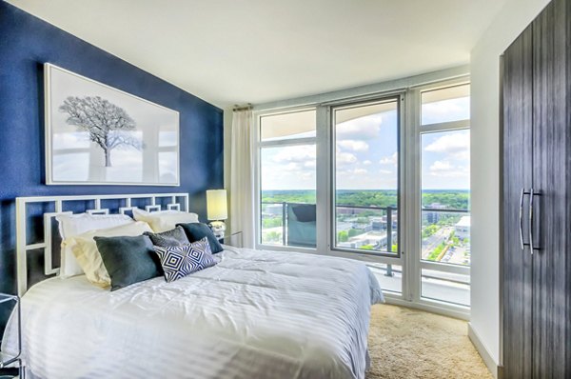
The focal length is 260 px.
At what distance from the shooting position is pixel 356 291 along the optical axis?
5.80 feet

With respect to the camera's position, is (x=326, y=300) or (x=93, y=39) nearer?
(x=326, y=300)

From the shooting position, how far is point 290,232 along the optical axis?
157 inches

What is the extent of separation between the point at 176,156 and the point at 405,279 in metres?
3.19

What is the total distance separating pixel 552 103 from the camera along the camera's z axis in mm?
1188

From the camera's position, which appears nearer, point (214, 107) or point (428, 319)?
point (428, 319)

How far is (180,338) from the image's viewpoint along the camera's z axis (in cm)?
124

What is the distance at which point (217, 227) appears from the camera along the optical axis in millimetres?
3602

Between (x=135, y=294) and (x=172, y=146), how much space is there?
80.1 inches

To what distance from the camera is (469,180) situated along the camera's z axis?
8.86 feet

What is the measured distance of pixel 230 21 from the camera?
204 centimetres

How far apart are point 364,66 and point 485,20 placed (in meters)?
1.05

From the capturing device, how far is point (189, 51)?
2.49 meters

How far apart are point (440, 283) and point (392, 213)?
3.06 feet

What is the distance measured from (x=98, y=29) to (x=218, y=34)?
3.12 feet

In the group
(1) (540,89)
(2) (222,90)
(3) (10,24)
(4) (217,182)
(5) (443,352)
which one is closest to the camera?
(1) (540,89)

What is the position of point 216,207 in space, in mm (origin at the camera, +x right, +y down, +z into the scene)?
(-943, 241, 3582)

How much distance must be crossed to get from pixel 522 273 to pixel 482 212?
2.74 feet

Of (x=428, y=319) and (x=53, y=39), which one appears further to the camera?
(x=428, y=319)

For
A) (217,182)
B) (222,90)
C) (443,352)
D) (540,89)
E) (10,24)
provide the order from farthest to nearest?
1. (217,182)
2. (222,90)
3. (443,352)
4. (10,24)
5. (540,89)

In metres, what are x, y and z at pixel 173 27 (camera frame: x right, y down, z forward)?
(-0.90, -1.30, 2.10)

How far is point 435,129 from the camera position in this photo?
2.97 metres

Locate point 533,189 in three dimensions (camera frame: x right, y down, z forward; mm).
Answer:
(1280, -2, 1354)
